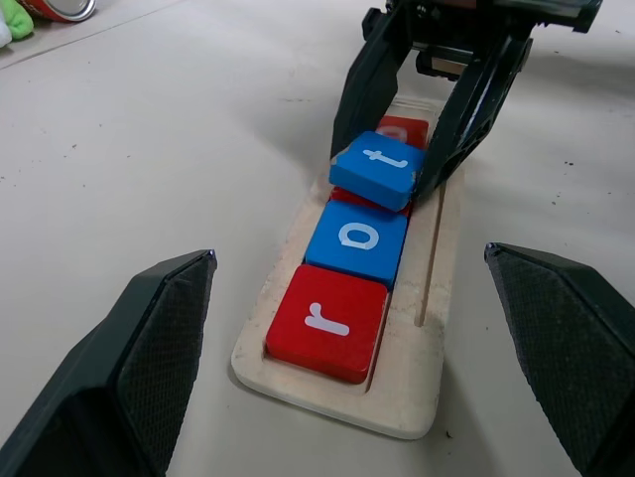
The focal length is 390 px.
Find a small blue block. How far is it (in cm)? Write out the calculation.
Pixel: (380, 168)
Opposite edges: (343, 152), (414, 183)
Apparent span = sqrt((414 - 343)^2 + (183 - 152)^2) = 77 px
True span: about 2.9 cm
Depth = focal length * true span / apparent span = 390 * 2.9 / 77 = 14.7 cm
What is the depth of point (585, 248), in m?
0.147
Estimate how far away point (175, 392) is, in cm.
7.4
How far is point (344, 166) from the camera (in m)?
0.143
